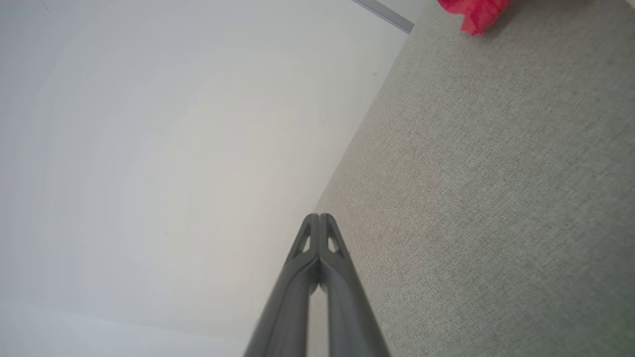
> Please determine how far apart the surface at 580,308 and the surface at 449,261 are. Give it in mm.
70
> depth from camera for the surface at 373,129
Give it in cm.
35.0
